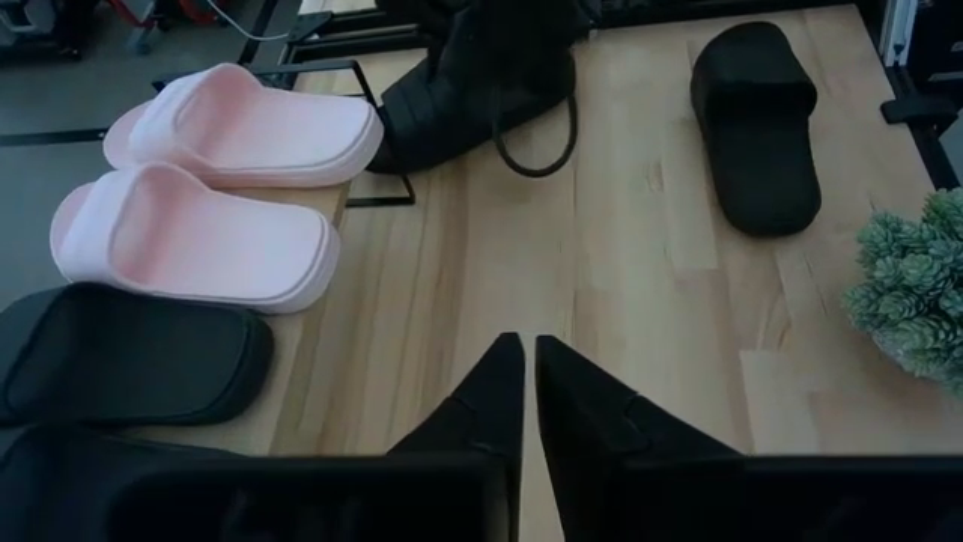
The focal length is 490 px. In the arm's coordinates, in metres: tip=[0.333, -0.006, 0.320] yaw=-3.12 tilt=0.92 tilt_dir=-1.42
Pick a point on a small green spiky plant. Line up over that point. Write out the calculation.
Small green spiky plant: pixel (905, 306)
Spot straight below the gripper: (566, 517)
Offset right in the image ~ 0.234 m
Offset up in the image ~ 0.110 m
Image right, in the arm's axes = (cos(yaw), sin(yaw)) = (cos(-3.12), sin(-3.12)) = (-1.000, -0.022)
Image up, in the arm's axes = (-sin(yaw), cos(yaw)) = (0.022, -1.000)
Move = offset right * image right + offset up * image up = 0.234 * (-1.000, -0.022) + 0.110 * (0.022, -1.000) = (-0.232, -0.115) m
Goal = tip + move = (0.333, -0.006) + (-0.232, -0.115) = (0.101, -0.121) m
Distance to move = sqrt((-0.232)**2 + (-0.115)**2) = 0.259 m
Lined up before moving (within 0.02 m)? 0.259 >= 0.02, so no
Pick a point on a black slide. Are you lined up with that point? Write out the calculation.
Black slide: pixel (118, 359)
Spot straight below the gripper: (566, 517)
Offset right in the image ~ -0.269 m
Offset up in the image ~ 0.074 m
Image right, in the arm's axes = (cos(yaw), sin(yaw)) = (cos(-3.12), sin(-3.12)) = (-1.000, -0.022)
Image up, in the arm's axes = (-sin(yaw), cos(yaw)) = (0.022, -1.000)
Move = offset right * image right + offset up * image up = -0.269 * (-1.000, -0.022) + 0.074 * (0.022, -1.000) = (0.271, -0.068) m
Goal = tip + move = (0.333, -0.006) + (0.271, -0.068) = (0.604, -0.074) m
Distance to move = sqrt(0.271**2 + (-0.068)**2) = 0.279 m
Lined up (within 0.02 m)? 0.279 >= 0.02, so no
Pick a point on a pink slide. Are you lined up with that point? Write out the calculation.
Pink slide: pixel (155, 235)
Spot straight below the gripper: (566, 517)
Offset right in the image ~ -0.269 m
Offset up in the image ~ 0.163 m
Image right, in the arm's axes = (cos(yaw), sin(yaw)) = (cos(-3.12), sin(-3.12)) = (-1.000, -0.022)
Image up, in the arm's axes = (-sin(yaw), cos(yaw)) = (0.022, -1.000)
Move = offset right * image right + offset up * image up = -0.269 * (-1.000, -0.022) + 0.163 * (0.022, -1.000) = (0.273, -0.157) m
Goal = tip + move = (0.333, -0.006) + (0.273, -0.157) = (0.606, -0.163) m
Distance to move = sqrt(0.273**2 + (-0.157)**2) = 0.315 m
Lined up (within 0.02 m)? 0.315 >= 0.02, so no
